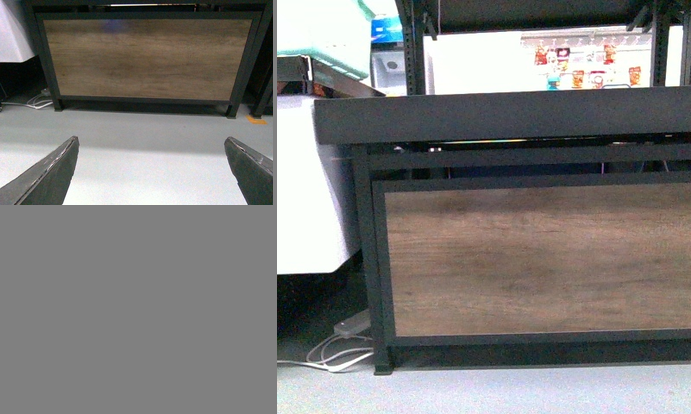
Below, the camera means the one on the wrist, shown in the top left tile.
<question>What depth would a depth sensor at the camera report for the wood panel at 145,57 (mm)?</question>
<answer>approx. 840 mm</answer>
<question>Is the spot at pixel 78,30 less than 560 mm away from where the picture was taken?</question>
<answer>no</answer>
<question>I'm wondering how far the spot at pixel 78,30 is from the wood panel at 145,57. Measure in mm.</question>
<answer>approx. 343 mm</answer>
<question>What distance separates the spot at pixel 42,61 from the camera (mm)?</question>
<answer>approx. 898 mm</answer>
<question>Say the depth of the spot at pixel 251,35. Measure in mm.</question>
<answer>approx. 755 mm</answer>
